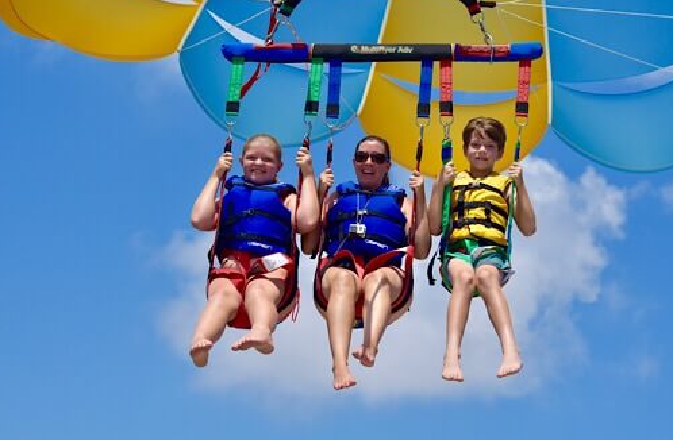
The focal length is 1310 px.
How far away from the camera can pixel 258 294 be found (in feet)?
17.6

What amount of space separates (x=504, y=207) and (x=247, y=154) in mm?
1145

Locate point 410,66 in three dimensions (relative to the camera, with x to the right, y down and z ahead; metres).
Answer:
(0.41, -0.85, 7.27)

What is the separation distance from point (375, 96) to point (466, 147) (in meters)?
1.51

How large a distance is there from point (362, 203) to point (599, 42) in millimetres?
2092

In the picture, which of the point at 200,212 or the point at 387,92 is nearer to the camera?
the point at 200,212

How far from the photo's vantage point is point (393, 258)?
5523 millimetres

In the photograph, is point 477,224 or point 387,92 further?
point 387,92

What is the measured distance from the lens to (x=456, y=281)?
5399 millimetres

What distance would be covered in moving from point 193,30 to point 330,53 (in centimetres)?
135

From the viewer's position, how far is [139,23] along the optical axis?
22.0 ft

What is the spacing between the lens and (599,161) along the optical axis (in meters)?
6.80

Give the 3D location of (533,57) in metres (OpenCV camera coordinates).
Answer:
(0.85, -0.71, 5.68)

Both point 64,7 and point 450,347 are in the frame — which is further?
point 64,7

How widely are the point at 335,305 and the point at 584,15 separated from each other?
263 cm

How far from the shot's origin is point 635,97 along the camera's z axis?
695cm

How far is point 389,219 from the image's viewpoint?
221 inches

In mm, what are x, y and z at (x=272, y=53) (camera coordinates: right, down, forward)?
(-285, -740, 5832)

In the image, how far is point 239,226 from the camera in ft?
18.3

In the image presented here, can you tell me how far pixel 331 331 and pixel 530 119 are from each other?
7.40 feet

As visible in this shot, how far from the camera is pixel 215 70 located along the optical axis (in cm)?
697
